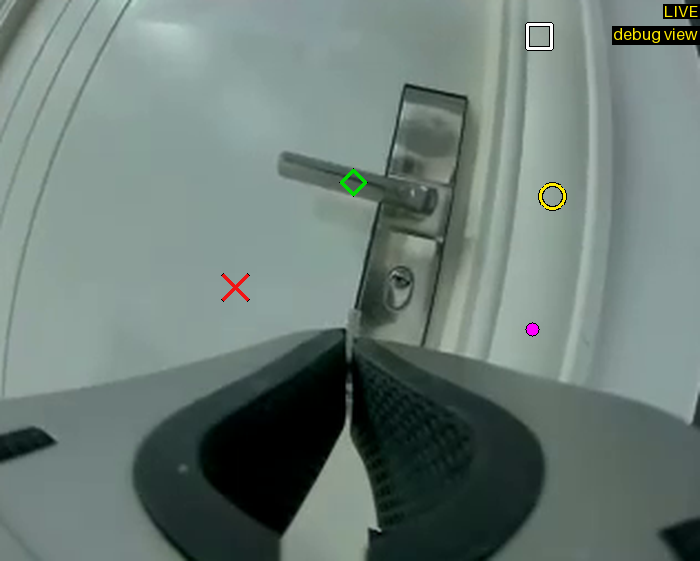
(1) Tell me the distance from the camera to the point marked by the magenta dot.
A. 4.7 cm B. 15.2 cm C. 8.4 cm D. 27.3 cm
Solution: D
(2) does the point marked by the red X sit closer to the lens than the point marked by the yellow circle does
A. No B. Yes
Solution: A
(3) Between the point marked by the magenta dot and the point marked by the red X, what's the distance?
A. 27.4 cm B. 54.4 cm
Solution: A
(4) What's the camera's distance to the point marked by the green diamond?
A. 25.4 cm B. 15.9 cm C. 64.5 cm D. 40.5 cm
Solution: A
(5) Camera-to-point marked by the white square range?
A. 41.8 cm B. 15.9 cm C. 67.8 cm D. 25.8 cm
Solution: D
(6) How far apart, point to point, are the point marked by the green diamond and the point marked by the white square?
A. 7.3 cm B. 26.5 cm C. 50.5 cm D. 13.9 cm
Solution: B
